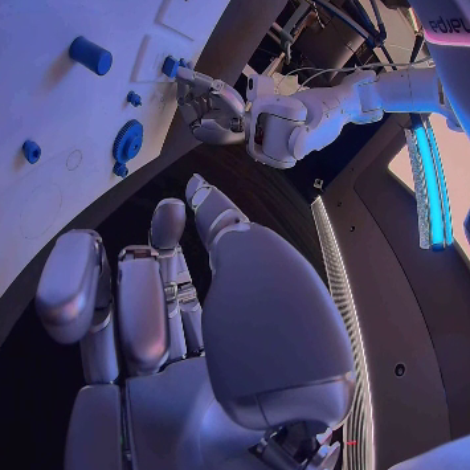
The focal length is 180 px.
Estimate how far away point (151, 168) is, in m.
0.449
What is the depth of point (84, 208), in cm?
23.7
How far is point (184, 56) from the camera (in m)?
0.221
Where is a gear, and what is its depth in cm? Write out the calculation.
Location: (129, 141)
Edge pixels: (119, 161), (138, 122)
Span in the image = √((138 - 119)² + (161 - 122)²) = 43 px
Physical span ≈ 5.8 cm
Distance = focal length · physical span / span in the image = 180 · 5.8 / 43 = 24.3 cm
